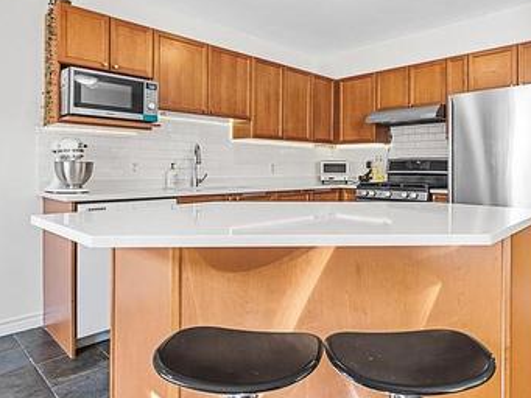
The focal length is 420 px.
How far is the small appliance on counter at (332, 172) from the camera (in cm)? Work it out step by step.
Opposite edges: (319, 172), (348, 172)
True size ≈ 33.7 cm
Apparent size = 348 - 319 = 29 px
Depth = focal length × true size / apparent size = 420 × 33.7 / 29 = 488.1 cm
